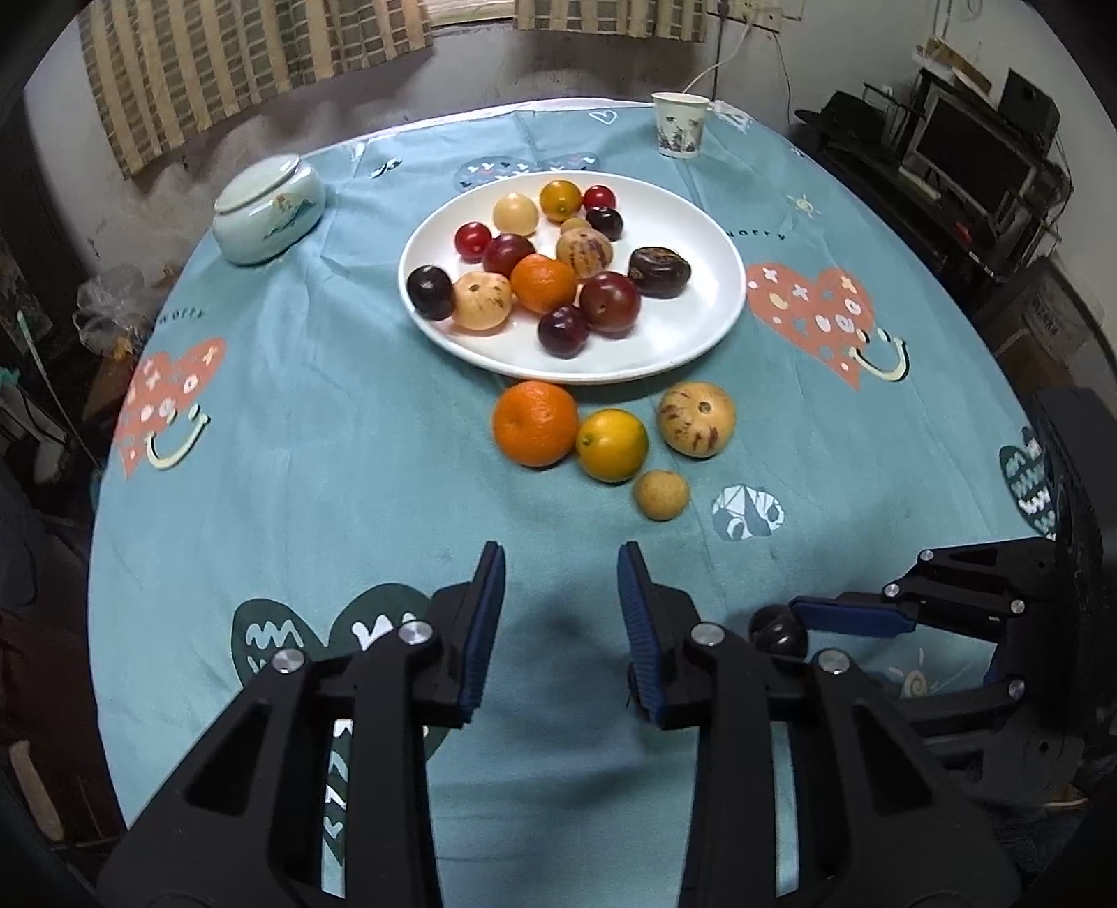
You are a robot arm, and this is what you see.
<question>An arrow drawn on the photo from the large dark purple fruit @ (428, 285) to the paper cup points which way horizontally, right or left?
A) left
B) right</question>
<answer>B</answer>
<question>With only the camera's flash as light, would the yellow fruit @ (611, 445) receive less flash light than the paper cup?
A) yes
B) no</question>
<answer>B</answer>
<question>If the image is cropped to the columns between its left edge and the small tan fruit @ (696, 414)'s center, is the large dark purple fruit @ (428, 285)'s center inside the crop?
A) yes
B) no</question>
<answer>A</answer>
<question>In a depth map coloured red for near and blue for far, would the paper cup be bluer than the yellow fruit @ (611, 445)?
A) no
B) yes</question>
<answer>B</answer>
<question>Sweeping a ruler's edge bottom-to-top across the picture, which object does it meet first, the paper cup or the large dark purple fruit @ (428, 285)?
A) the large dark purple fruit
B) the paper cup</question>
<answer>A</answer>
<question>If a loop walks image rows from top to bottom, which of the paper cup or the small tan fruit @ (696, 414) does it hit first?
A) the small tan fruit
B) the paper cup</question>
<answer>B</answer>
